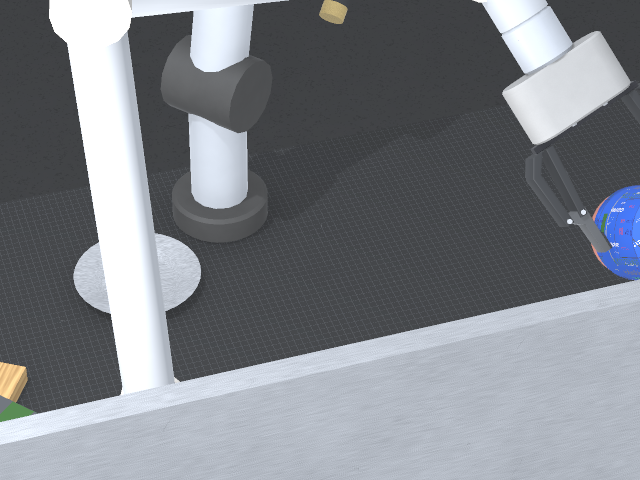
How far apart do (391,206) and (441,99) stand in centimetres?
123.4

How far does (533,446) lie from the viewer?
55.08 inches

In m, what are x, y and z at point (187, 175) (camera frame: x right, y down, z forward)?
(-0.155, -0.076, 2.206)

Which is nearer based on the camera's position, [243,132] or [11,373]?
[11,373]

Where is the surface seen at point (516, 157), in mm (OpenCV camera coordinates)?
(240, -101, 2296)

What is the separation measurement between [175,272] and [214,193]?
10.3cm

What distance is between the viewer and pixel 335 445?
52.21 inches

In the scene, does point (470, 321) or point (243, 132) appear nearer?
point (470, 321)

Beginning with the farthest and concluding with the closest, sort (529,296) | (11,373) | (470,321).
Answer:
(529,296) > (11,373) > (470,321)

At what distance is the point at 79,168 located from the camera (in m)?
3.263

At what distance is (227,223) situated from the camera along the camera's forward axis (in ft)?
7.041

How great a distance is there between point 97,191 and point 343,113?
1838mm

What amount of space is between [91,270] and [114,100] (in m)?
0.625

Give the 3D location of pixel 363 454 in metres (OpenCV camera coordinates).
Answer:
(0.031, 0.153, 1.342)

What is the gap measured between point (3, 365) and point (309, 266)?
0.372 m

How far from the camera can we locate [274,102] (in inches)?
134.49

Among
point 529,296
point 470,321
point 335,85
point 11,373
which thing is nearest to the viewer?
point 470,321

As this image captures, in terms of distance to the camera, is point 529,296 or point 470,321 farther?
point 529,296

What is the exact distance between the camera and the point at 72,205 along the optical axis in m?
2.216

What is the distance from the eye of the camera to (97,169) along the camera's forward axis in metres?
1.561

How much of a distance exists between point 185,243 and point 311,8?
1.557 m

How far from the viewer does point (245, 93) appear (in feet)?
6.732

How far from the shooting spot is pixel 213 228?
214.9 centimetres
